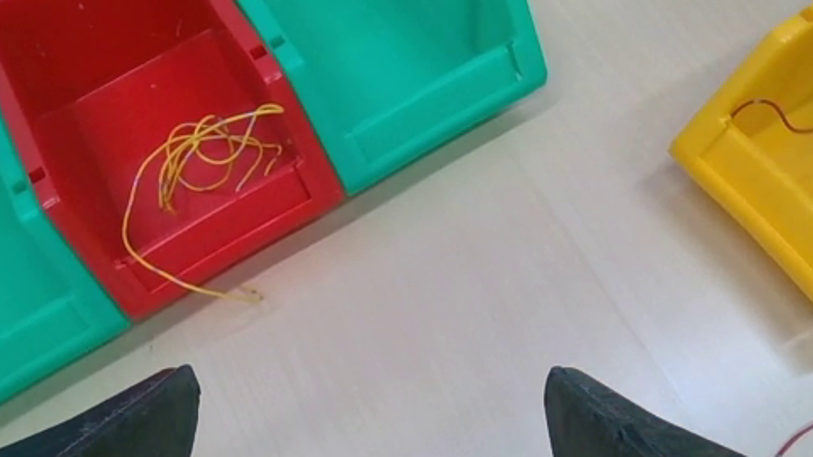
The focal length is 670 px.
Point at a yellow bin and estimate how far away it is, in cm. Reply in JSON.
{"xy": [810, 146], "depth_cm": 33.3}
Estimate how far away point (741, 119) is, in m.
0.317
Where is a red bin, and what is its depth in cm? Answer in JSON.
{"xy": [122, 43], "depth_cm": 38.4}
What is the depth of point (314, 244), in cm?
34.9
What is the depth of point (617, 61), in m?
0.368
